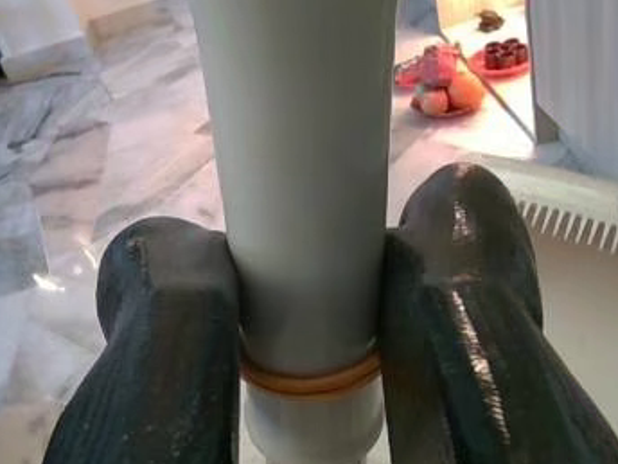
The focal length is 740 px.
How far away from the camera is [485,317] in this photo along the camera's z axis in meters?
0.07

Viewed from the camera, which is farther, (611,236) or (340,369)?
(611,236)

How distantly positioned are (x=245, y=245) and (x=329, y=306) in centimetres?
1.3

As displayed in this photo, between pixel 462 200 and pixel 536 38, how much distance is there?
4.373ft

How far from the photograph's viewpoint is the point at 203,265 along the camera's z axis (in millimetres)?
87

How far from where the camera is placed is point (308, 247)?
8.7 cm

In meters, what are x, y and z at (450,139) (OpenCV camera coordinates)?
(0.294, -0.194, 1.554)

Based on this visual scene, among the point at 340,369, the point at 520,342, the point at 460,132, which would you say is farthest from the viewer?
the point at 460,132

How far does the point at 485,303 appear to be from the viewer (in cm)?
7.7

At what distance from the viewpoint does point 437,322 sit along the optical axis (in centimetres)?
7.6

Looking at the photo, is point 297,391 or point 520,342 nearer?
point 520,342

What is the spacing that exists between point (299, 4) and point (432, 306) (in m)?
0.03

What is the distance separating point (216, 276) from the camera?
0.279 feet

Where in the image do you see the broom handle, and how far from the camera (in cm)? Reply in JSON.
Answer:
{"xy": [299, 144], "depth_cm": 7.8}

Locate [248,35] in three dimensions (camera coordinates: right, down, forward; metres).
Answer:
(-0.006, -0.019, 0.071)

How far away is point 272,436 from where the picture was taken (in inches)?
4.38

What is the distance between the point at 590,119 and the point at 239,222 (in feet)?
3.96

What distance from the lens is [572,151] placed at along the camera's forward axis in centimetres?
137.6
